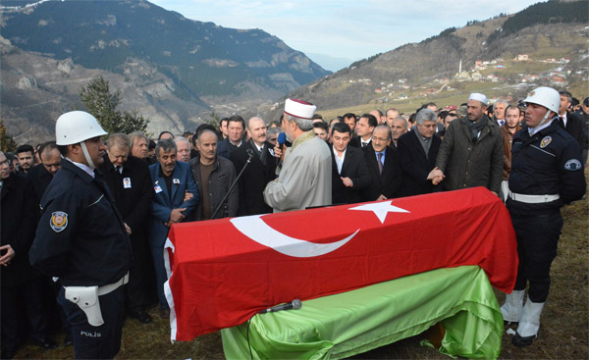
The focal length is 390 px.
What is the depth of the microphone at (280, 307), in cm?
286.4
